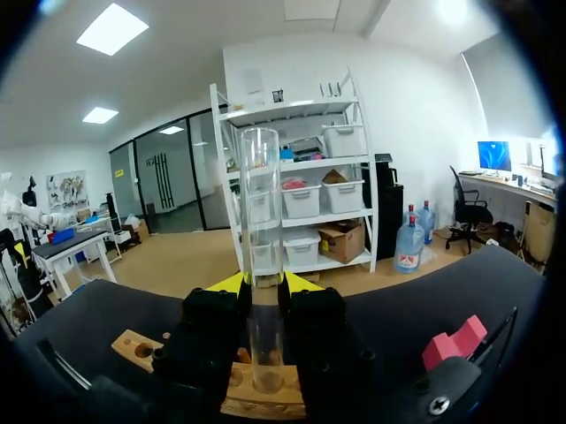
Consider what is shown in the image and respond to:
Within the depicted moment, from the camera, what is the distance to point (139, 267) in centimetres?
209.9

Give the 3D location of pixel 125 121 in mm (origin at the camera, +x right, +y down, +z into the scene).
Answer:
(-3423, -1990, 3056)

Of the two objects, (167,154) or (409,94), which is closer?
(409,94)

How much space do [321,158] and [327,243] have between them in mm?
694

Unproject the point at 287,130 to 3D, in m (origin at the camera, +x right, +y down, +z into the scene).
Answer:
(0.167, -0.747, 1.736)

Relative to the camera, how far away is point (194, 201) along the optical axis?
11.205 ft

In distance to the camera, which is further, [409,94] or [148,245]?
[148,245]

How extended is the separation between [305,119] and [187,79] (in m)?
2.289

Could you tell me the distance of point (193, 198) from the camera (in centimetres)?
340.0

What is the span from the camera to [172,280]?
5.828 ft

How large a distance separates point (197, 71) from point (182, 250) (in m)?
2.864

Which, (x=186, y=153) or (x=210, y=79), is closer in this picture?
(x=210, y=79)

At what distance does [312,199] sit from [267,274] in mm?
1283

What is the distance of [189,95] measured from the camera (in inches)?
110.11

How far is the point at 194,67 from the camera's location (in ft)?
6.915

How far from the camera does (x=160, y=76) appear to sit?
2.091 meters

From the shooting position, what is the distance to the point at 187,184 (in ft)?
10.986

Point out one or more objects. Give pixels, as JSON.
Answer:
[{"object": "clear glass test tube", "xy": [261, 221]}, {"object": "wooden rack", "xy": [140, 347]}, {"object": "pink block", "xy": [455, 340]}]
